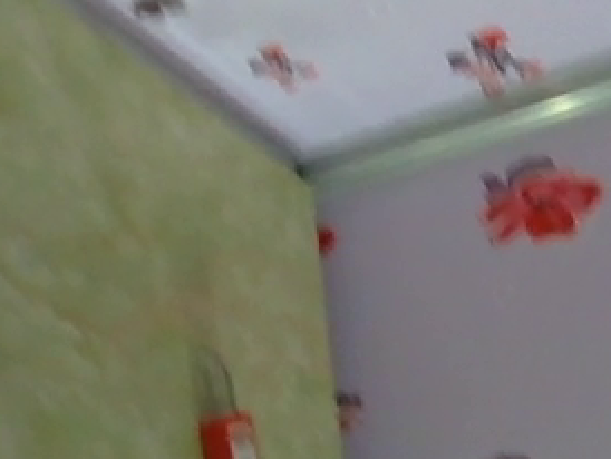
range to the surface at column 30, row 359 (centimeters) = 49.1
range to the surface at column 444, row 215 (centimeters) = 87.0
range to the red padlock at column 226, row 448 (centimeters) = 60.6
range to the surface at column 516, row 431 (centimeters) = 78.3
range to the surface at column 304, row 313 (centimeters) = 80.6
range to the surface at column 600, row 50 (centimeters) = 79.4
